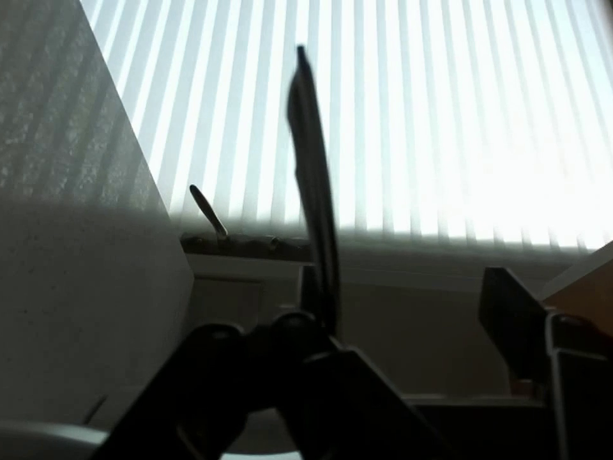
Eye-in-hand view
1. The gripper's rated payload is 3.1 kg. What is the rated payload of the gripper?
The rated payload of the gripper is 3.1 kg.
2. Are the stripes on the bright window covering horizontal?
No, the stripes on the window covering run vertically rather than horizontally.
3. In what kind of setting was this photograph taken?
The photograph was taken indoors, in a dim area in front of a brightly lit, covered window.
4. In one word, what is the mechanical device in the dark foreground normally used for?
Gripping
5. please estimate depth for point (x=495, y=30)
1081 mm
